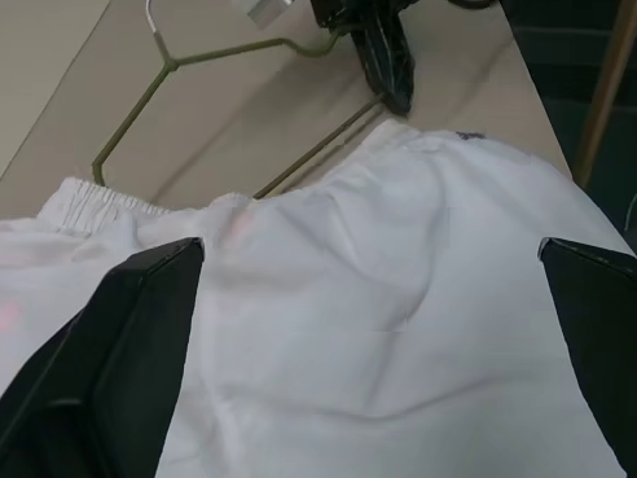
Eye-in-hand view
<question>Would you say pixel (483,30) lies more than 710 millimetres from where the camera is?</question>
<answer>No</answer>
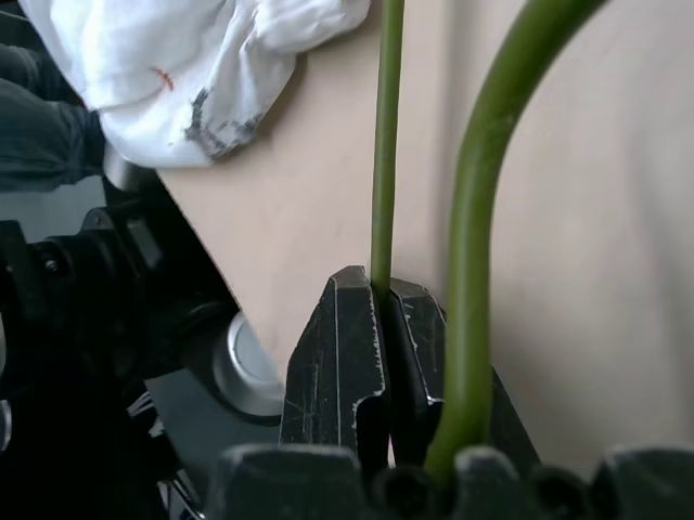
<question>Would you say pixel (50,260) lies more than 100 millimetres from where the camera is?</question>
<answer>Yes</answer>
